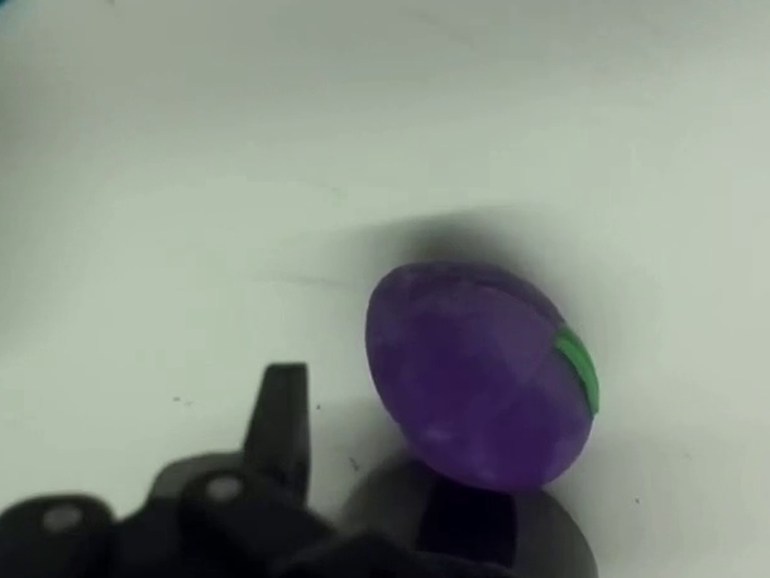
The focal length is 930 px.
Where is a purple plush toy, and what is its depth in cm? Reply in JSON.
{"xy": [477, 356], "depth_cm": 29.6}
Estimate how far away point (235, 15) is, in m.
0.34
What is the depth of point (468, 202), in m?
0.34
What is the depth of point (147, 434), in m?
0.39
